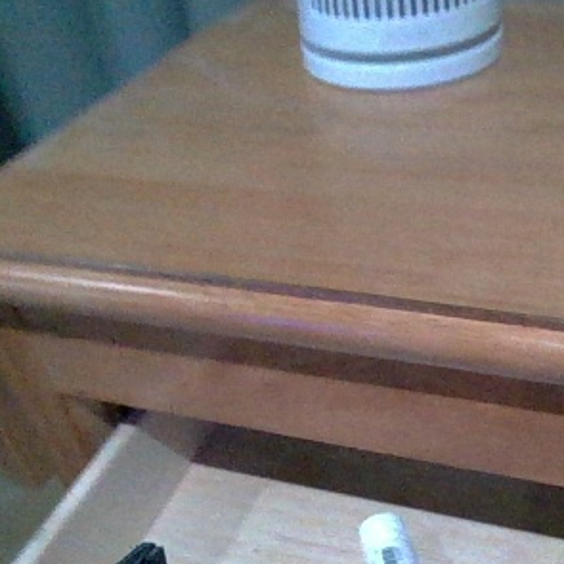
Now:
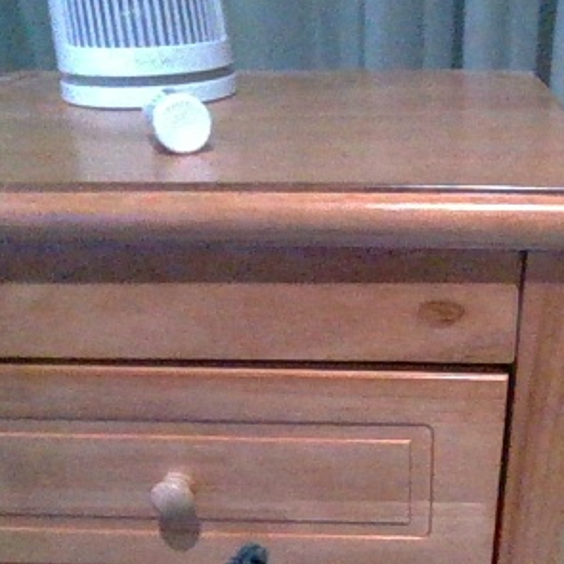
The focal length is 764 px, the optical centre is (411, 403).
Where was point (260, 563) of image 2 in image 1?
on the gripper
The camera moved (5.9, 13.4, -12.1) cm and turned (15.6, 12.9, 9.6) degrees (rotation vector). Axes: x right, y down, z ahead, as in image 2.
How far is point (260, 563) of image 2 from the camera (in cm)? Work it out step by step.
In image 1: it moves with the camera, so can't triangulate
Depth ~ 10.0 cm
